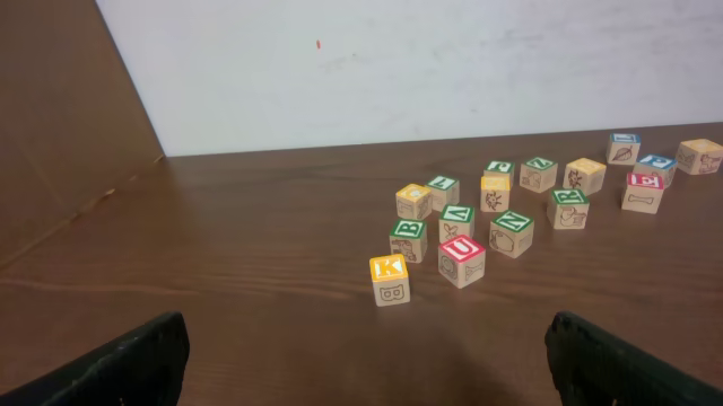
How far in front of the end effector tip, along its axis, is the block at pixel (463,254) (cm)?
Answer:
Projected onto the approach axis, the distance from the fingertips to the block at pixel (463,254) comes to 19.1 centimetres.
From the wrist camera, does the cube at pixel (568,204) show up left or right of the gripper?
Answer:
Relative to my fingers, the cube at pixel (568,204) is on my right.
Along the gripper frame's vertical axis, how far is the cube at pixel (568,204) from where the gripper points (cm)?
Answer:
The up/down move of the end effector in its own frame that lines it up with the cube at pixel (568,204) is 8.4 centimetres down.
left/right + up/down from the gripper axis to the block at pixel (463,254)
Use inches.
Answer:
The in-plane displacement from the gripper axis to the block at pixel (463,254) amounts to 3.3 inches to the right and 4.1 inches down.
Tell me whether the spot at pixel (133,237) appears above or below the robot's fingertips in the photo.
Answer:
In the photo, the spot at pixel (133,237) is above the robot's fingertips.
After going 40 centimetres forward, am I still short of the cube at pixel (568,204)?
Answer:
nope
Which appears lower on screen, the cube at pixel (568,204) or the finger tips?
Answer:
The finger tips are lower in the image.
